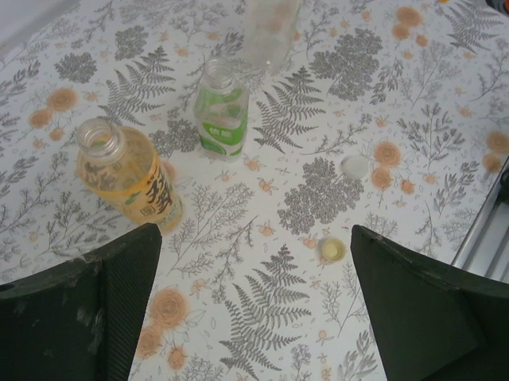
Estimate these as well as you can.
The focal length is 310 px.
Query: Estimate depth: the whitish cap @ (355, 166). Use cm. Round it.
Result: Roughly 44 centimetres from the viewpoint.
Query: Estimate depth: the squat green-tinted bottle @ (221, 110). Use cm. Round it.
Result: Roughly 32 centimetres from the viewpoint.
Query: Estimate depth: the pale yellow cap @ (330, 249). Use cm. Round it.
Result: Roughly 41 centimetres from the viewpoint.
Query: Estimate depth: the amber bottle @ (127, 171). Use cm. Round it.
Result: Roughly 23 centimetres from the viewpoint.
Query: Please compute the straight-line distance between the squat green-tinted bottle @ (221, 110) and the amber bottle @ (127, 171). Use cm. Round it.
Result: ~13 centimetres
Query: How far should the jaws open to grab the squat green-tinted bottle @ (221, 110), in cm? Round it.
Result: My estimate is 6 centimetres.
